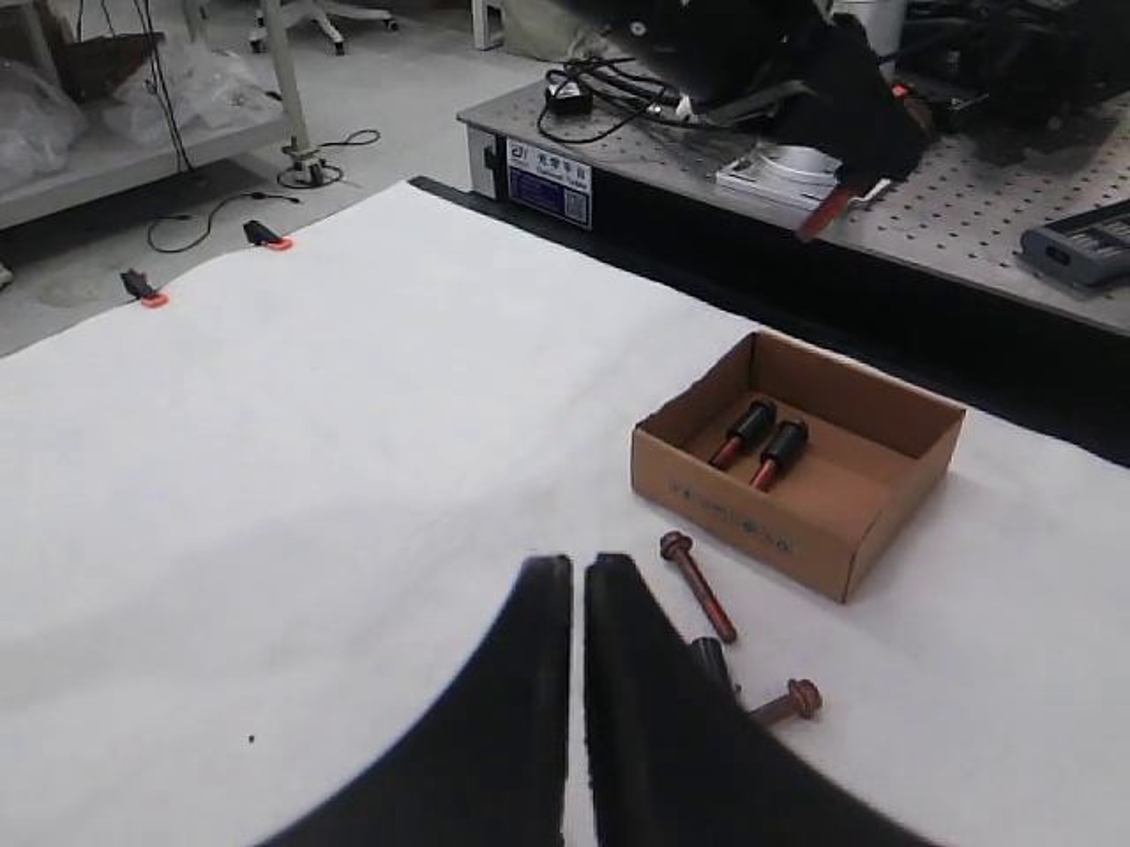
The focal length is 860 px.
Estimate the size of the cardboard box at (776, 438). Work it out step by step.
Real size ≈ 15.2 cm
Edges: (685, 390), (911, 511)
Apparent size = √((911 - 685)² + (511 - 390)²) = 256 px
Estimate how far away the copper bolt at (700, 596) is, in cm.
48.7
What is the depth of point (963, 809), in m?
0.387
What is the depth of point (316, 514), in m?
0.544
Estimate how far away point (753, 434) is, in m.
0.569
